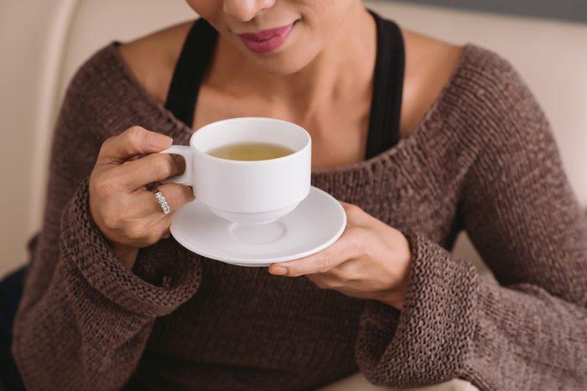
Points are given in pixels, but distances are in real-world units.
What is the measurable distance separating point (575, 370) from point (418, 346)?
0.30 metres

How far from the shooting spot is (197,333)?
1.12m

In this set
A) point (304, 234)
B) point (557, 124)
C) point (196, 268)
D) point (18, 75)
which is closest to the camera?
point (304, 234)

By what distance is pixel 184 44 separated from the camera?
1.11 meters

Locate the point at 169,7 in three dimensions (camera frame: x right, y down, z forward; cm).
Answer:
(-26, -40, 151)

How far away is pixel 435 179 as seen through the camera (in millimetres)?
1054

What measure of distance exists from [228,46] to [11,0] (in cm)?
74

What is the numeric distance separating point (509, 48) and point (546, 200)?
381 millimetres

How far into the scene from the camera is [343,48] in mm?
1096

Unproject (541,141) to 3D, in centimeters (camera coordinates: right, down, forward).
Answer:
(37, -8, 106)

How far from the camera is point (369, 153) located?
104 centimetres

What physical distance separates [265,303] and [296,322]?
58 millimetres

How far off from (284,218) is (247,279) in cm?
30

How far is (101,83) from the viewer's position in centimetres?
109

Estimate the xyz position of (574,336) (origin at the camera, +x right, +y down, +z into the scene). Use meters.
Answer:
(0.41, 0.20, 1.02)

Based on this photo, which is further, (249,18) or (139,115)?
(139,115)

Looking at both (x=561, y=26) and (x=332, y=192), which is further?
(x=561, y=26)

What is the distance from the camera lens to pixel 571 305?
1061mm

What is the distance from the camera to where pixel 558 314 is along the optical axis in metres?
1.03

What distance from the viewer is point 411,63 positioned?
1.10 m

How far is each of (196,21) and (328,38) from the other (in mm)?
289

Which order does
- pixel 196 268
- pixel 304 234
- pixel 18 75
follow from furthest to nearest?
1. pixel 18 75
2. pixel 196 268
3. pixel 304 234

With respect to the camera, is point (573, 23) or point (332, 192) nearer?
point (332, 192)
